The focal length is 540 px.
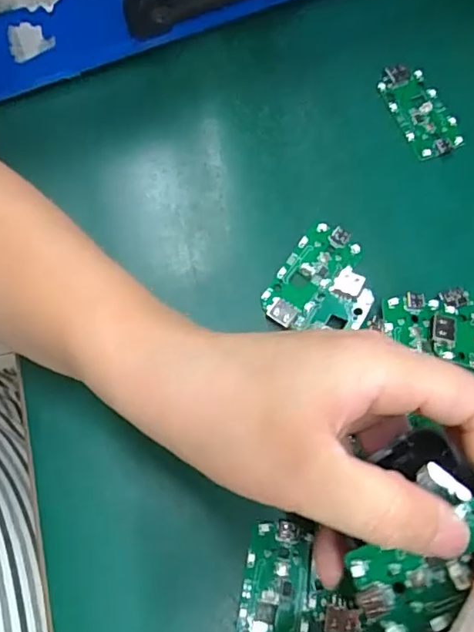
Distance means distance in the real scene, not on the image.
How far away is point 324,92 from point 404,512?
0.26 m

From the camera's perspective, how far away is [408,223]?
297mm

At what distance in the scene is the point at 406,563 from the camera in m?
0.16

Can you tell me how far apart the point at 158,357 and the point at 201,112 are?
19.7 cm

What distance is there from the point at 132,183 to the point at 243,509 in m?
0.18

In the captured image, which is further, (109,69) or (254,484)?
(109,69)

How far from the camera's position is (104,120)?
32.2cm

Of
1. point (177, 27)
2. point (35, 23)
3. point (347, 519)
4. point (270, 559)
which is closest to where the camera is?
point (347, 519)

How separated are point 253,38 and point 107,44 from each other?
0.09 metres

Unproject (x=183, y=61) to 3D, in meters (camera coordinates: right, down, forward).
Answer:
(-0.033, -0.154, 0.330)

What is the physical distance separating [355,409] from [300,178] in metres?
0.18

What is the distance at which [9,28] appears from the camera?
0.27 meters

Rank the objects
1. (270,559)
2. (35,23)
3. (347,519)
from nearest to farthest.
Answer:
1. (347,519)
2. (270,559)
3. (35,23)

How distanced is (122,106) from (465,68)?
0.706 feet

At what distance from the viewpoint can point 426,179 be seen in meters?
0.31

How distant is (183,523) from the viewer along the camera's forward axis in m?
0.24

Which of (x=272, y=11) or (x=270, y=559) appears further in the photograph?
(x=272, y=11)

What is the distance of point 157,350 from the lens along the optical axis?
167mm

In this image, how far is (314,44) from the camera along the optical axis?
0.33 meters

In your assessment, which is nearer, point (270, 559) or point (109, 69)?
point (270, 559)

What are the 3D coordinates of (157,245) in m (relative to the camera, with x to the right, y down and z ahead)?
(-0.042, -0.037, 0.287)

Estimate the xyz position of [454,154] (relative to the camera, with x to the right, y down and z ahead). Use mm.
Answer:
(126, -93, 313)

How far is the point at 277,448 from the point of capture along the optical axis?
0.15 m
